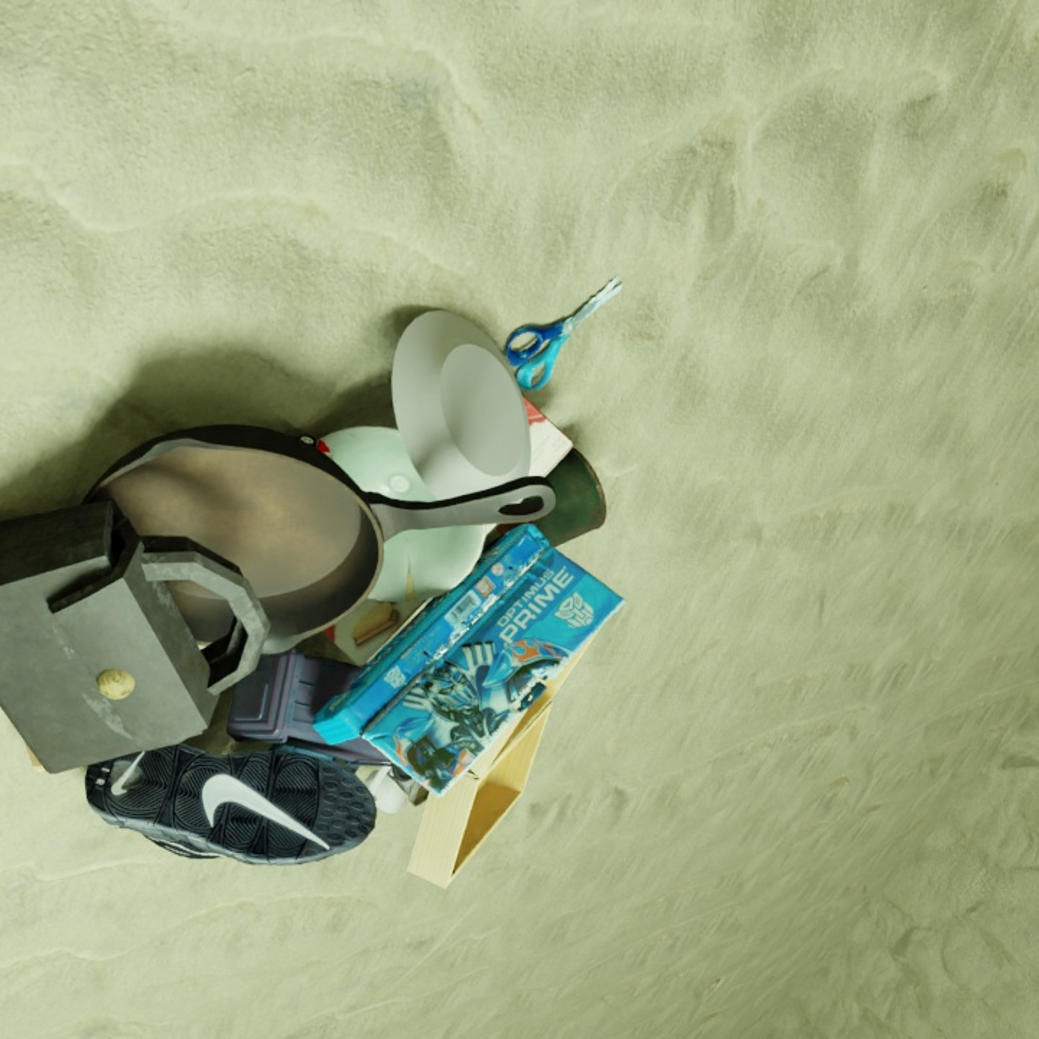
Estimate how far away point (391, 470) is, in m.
1.14
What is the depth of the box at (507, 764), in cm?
136.1
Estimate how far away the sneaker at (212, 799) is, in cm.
117.5
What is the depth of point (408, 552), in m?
1.07
